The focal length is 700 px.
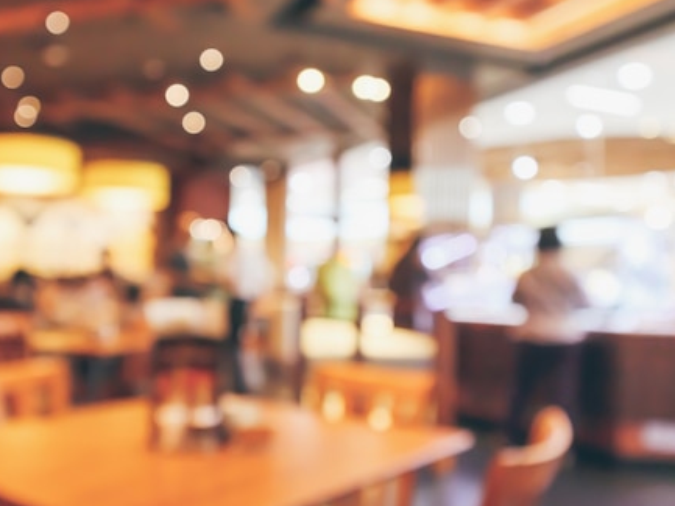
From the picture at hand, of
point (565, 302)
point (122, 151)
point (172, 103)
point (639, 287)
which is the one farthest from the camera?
point (122, 151)

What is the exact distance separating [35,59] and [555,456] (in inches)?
276

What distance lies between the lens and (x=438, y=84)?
6277 millimetres

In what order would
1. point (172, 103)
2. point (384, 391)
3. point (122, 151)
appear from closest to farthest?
point (384, 391) → point (172, 103) → point (122, 151)

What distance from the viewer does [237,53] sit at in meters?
6.58

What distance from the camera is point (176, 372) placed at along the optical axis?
206 centimetres

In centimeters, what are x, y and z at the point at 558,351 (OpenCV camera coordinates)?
(158, 71, 510)

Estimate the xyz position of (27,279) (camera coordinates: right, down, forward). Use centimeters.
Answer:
(-349, 30, 765)

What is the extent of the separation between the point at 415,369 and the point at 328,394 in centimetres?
287

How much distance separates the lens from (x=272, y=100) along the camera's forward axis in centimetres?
848

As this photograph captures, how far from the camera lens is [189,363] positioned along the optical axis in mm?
2043

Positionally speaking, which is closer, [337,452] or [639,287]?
[337,452]

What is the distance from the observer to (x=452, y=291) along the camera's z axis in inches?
251

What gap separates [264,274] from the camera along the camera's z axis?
11.7 m

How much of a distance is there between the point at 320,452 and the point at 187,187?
36.8ft

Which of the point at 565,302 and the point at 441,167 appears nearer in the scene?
the point at 565,302

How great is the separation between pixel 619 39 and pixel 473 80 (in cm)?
128

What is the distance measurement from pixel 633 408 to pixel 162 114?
6.88 metres

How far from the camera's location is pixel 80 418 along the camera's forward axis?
236cm

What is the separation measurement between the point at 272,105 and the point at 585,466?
555cm

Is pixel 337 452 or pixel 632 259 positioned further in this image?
pixel 632 259

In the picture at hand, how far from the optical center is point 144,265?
13106mm

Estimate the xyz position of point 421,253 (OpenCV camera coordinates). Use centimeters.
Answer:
(68, 0, 569)
